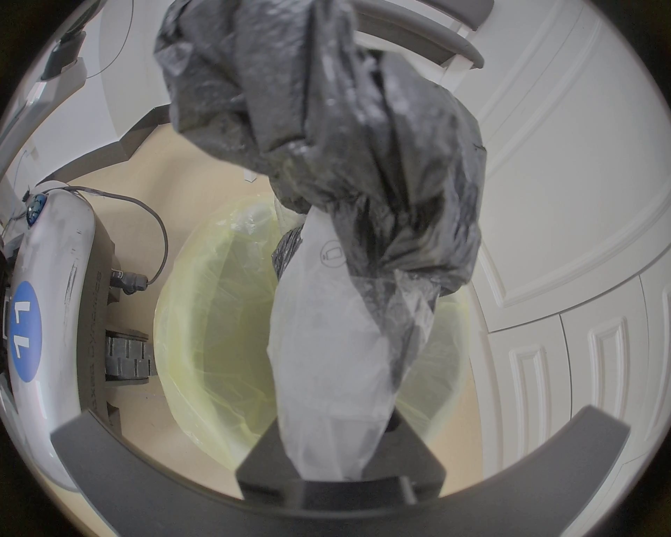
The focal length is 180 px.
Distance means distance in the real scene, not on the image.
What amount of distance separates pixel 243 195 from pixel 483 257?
622 mm

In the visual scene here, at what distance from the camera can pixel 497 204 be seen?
1.022 feet

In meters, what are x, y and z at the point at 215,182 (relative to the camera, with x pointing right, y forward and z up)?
(-0.334, 0.417, 0.239)

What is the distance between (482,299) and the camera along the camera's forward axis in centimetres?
36.8

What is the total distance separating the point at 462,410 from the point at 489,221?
476mm

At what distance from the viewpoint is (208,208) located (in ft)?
1.24

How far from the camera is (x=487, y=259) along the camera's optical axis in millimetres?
353

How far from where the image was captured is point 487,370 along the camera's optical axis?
33.6cm

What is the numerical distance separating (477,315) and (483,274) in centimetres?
10.6

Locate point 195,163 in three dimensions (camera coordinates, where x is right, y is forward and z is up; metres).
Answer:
(-0.440, 0.429, 0.332)

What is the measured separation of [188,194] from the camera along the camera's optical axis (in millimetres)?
379

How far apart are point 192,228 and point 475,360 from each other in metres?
0.78

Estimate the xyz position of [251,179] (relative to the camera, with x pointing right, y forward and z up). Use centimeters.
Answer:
(-23.0, 43.7, 24.5)

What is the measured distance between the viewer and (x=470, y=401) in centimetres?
34.6

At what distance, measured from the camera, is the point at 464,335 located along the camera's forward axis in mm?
122

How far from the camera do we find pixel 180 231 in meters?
0.34
